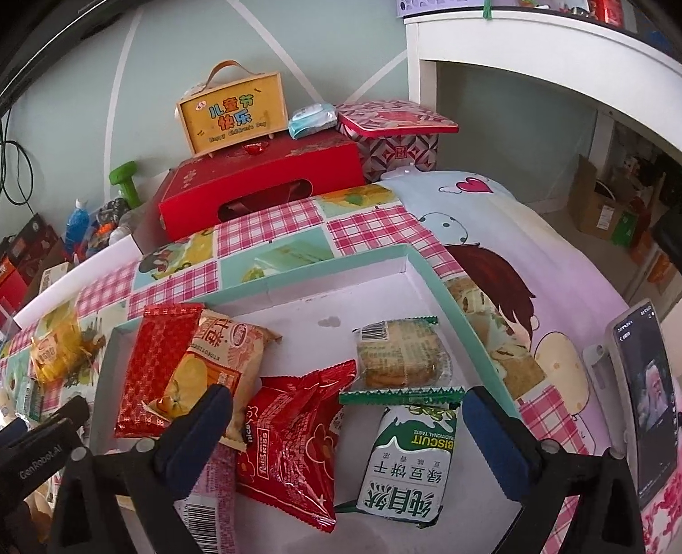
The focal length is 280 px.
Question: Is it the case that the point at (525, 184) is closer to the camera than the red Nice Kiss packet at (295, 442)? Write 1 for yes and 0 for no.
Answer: 0

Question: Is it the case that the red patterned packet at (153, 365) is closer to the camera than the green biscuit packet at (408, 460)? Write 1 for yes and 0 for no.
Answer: 0

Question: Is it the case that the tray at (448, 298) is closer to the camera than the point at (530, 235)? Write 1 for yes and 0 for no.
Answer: 1

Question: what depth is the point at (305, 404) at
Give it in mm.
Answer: Depth: 135 mm.

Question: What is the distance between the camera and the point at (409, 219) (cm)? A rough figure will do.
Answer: That's 30 cm.

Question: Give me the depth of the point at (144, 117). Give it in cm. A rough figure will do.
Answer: I'd estimate 43 cm.

